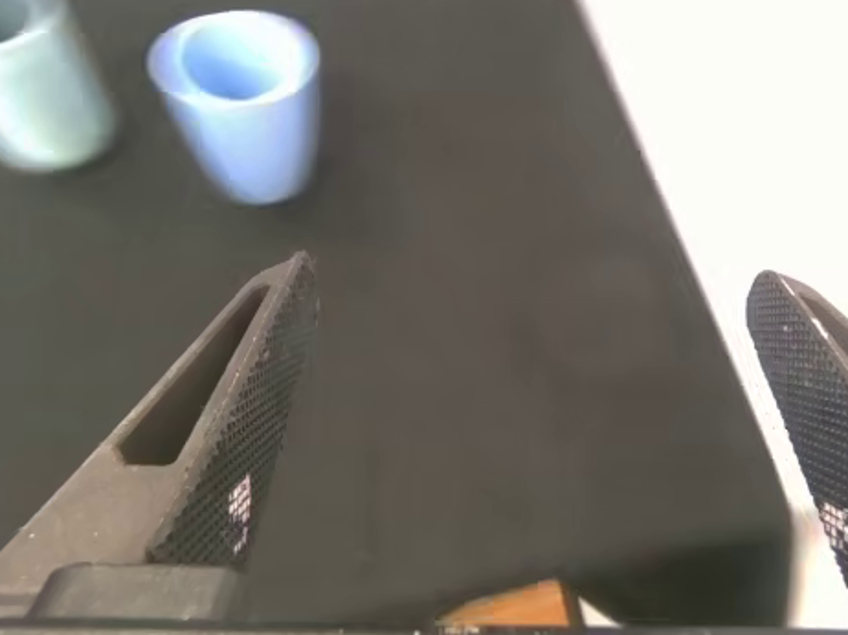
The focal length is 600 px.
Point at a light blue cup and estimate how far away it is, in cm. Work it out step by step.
Pixel: (234, 57)
Endpoints: (233, 11), (233, 199)
Size in pixels = 199 − 11 = 188 px
Actual size ≈ 11.6 cm
Distance from the camera = focal length × actual size ÷ size in pixels = 600 × 11.6 ÷ 188 = 37.0 cm
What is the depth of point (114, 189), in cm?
40.1
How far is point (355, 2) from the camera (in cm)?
52.8
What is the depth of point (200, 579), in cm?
6.5
